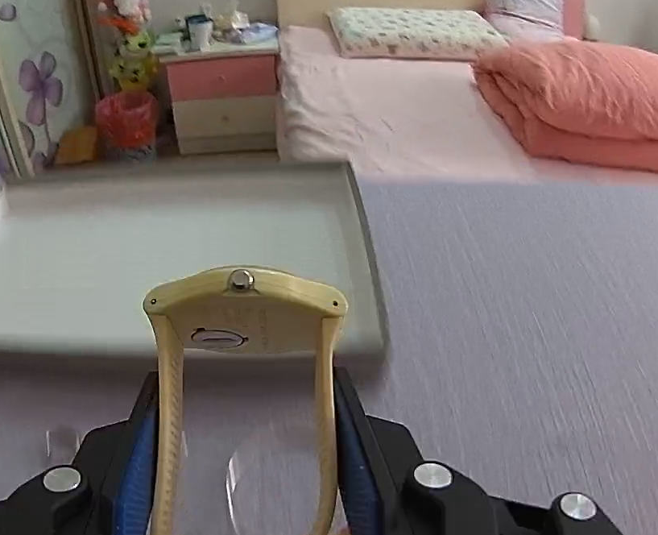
Question: How far off is the yellow wristwatch at column 245, row 315 from whoever took this picture?
Answer: 4.3 inches

Question: How far off is point column 631, row 479 from whoever took this picture?
Answer: 8.7 inches

Question: How far off is point column 610, row 435 from whoever took this picture?
Answer: 9.6 inches

Question: How far off is point column 617, row 308 from whoever took this picture?
Answer: 12.7 inches

Question: How far off is point column 126, row 271 from whoever took this picture?
Answer: 13.2 inches

Question: How far off is point column 373, row 409 from whoever took this picture?
Answer: 10.2 inches

Question: Which of point column 633, row 165 and point column 519, row 354 is at the front, depth-wise?
Answer: point column 519, row 354

